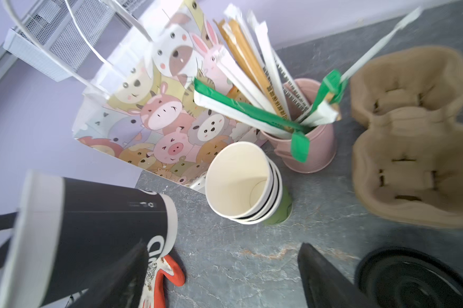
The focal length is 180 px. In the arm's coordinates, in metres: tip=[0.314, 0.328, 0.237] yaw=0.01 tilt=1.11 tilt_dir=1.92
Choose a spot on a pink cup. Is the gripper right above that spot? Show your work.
Pink cup: at (321, 154)
Spot straight below the gripper: (309, 264)
Offset right in the picture ≈ 0.056 m
Offset up in the picture ≈ 0.125 m
Picture right, in the arm's axes = (cos(yaw), sin(yaw)) = (cos(0.01), sin(0.01)) = (1.000, 0.010)
Picture up, in the arm's axes = (-sin(yaw), cos(yaw)) = (-0.010, 1.000)
Move = offset right × picture right + offset up × picture up = 0.056 × (1.000, 0.010) + 0.125 × (-0.010, 1.000) = (0.055, 0.126) m
New position = tip + move = (0.314, 0.328) + (0.055, 0.126) = (0.369, 0.454) m
Length of the move = √(0.055² + 0.126²) = 0.137 m
Lined up (within 0.02 m)? 0.137 ≥ 0.02, so no
